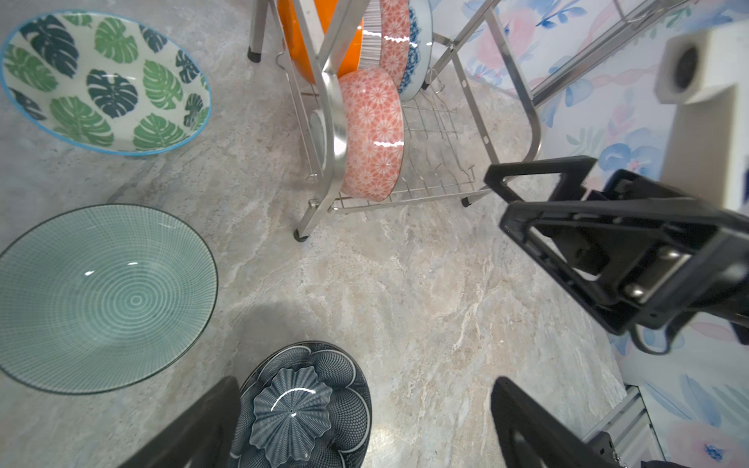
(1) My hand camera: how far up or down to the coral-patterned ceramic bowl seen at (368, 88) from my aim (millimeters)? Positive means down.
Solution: -95
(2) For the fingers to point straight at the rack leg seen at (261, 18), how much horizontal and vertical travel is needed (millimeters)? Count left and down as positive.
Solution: (+114, -162)
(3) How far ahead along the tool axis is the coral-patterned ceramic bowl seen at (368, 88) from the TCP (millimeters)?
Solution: 179
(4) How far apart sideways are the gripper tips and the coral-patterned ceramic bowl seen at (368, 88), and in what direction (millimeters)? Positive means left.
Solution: -2
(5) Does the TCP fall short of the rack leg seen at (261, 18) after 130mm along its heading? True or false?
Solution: True.
